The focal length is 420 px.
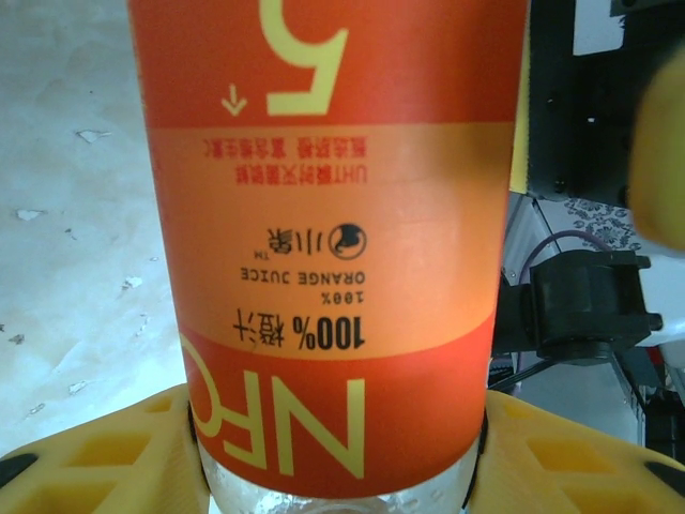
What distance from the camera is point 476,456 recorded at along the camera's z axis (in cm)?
8.4

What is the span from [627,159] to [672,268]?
25.2 cm

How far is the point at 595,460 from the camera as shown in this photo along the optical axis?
0.069 metres

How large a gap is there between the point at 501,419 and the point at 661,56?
10.3 centimetres

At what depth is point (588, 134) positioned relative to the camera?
13.1cm

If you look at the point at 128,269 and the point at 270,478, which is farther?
the point at 128,269

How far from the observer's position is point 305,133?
4.5 centimetres

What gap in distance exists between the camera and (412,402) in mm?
59

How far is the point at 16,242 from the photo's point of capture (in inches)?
7.19

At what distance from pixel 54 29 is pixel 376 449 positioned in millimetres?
258

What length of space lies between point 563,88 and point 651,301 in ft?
0.831

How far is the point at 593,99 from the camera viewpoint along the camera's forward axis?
0.127m

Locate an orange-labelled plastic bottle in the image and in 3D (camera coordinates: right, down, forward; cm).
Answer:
(333, 214), at (0.0, -0.5, 4.8)

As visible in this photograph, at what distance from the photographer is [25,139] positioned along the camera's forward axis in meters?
0.193

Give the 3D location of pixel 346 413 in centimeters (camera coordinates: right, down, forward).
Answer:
(0.2, 2.1, 5.8)

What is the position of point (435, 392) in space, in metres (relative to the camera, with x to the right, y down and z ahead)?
(0.014, 0.019, 0.060)

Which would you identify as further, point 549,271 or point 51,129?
point 549,271

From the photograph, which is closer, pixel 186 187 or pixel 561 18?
pixel 186 187
